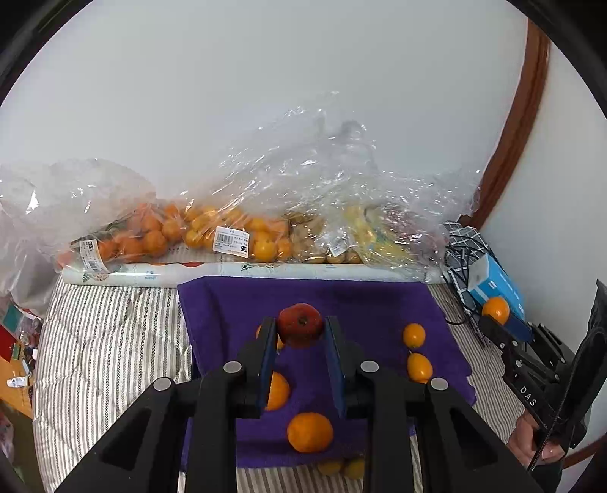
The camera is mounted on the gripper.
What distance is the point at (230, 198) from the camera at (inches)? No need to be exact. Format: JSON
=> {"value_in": 13}
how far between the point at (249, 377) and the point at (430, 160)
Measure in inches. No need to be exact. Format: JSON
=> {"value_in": 20}
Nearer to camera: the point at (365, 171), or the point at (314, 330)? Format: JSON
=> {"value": "point at (314, 330)"}
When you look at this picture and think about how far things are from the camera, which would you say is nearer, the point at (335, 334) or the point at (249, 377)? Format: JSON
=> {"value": "point at (249, 377)"}
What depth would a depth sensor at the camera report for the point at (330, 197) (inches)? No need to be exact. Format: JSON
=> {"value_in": 14}
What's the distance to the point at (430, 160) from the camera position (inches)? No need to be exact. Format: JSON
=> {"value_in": 16}
